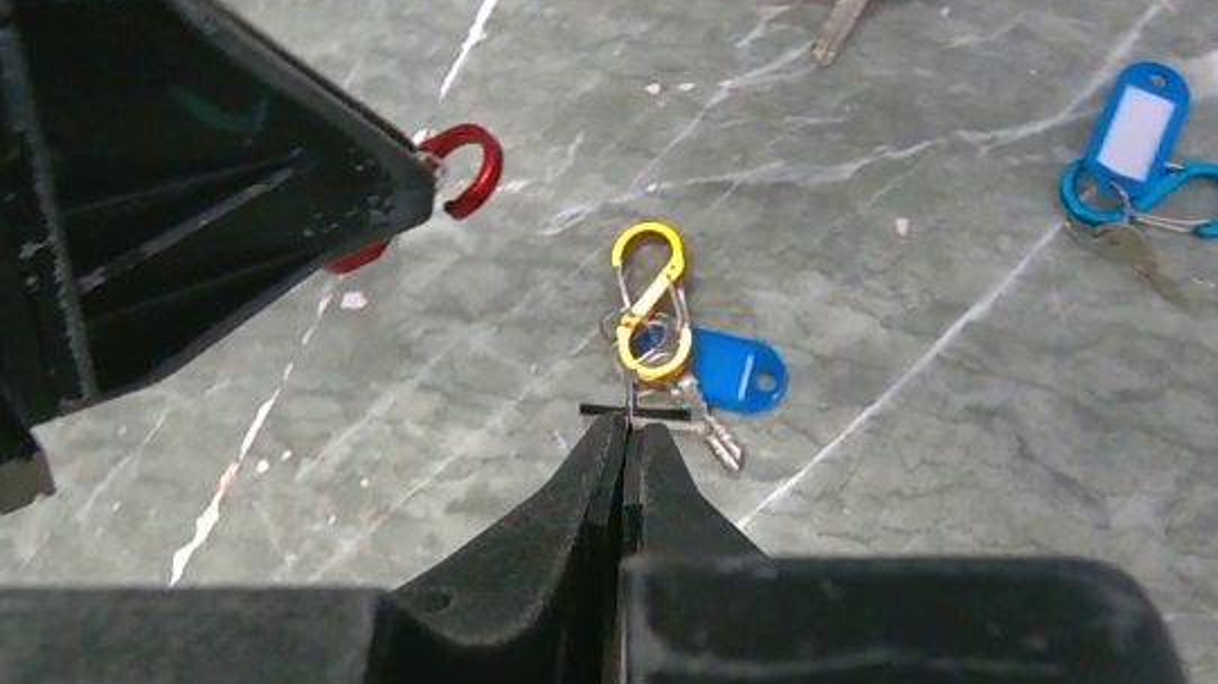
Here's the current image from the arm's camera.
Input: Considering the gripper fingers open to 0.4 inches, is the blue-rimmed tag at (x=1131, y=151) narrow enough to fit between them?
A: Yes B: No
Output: B
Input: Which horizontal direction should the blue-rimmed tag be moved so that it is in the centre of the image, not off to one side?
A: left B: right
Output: A
